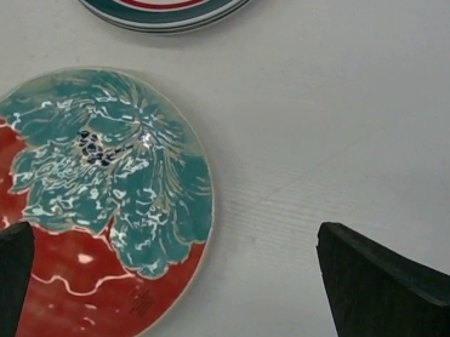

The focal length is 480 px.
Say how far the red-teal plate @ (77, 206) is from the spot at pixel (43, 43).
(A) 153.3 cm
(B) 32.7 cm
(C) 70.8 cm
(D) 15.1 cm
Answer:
D
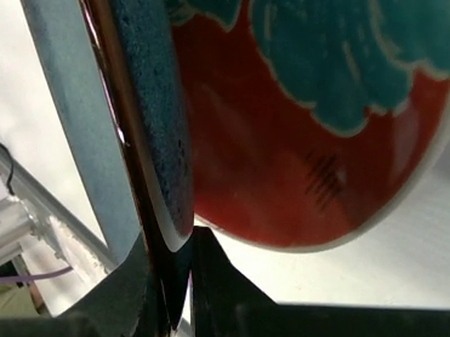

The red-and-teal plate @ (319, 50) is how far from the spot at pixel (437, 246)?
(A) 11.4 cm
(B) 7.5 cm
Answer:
B
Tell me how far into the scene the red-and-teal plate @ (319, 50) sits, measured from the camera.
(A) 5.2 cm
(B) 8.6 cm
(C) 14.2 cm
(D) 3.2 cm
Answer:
C
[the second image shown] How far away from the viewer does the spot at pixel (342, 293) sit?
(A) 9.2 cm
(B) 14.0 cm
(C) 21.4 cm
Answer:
C
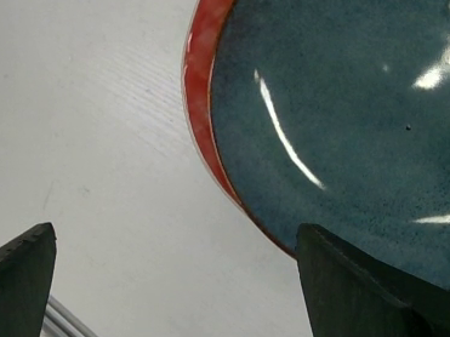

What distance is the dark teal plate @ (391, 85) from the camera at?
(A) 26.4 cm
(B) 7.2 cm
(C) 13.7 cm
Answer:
A
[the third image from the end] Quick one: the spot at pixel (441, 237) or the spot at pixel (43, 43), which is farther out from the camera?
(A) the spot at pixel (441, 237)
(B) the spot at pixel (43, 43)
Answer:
B
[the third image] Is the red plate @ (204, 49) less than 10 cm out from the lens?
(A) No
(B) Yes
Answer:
A
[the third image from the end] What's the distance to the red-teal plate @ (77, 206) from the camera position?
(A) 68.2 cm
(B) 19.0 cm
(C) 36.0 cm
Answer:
C
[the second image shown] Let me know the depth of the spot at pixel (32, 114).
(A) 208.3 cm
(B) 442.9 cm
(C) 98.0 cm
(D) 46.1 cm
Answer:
D
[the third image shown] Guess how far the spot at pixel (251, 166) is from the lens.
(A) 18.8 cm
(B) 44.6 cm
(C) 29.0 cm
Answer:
C
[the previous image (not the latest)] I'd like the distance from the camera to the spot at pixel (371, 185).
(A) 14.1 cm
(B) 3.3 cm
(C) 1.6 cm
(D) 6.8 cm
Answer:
A
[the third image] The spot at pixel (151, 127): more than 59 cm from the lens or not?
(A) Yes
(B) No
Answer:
B
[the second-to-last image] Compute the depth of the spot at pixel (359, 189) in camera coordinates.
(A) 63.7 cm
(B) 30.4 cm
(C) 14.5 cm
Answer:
C
